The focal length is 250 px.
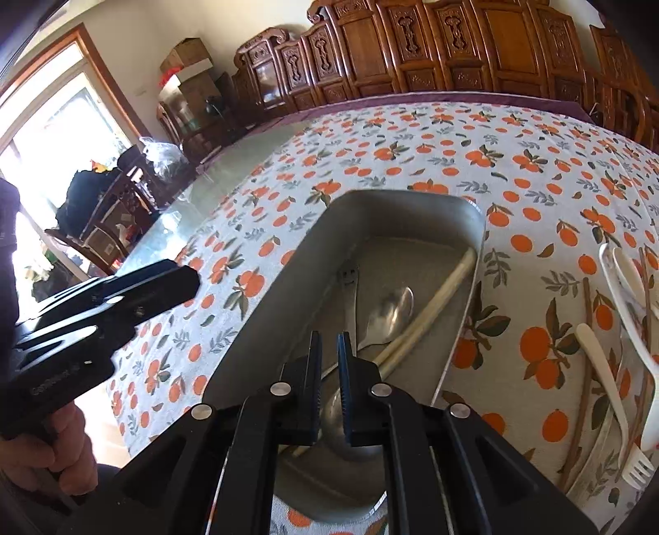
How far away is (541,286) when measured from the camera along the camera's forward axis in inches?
5.64

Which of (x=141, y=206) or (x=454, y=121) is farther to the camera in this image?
(x=141, y=206)

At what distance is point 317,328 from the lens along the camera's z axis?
0.20 meters

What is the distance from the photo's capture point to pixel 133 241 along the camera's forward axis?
1047 mm

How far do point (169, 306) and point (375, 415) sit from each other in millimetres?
108

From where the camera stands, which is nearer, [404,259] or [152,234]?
[404,259]

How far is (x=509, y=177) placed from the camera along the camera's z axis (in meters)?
0.22

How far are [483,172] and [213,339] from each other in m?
0.36

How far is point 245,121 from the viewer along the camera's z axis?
1598 mm

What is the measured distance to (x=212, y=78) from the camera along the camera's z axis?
1.36 meters

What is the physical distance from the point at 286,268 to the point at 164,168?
5.929 ft

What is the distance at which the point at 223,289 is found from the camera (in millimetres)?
281

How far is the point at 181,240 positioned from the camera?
0.43 meters

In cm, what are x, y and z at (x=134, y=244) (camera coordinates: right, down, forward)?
(-97.8, -16.8, 100.4)

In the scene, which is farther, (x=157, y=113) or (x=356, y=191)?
(x=157, y=113)

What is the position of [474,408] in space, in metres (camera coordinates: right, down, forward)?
(0.089, 0.080, 0.120)

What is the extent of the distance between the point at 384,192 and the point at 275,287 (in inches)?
4.39
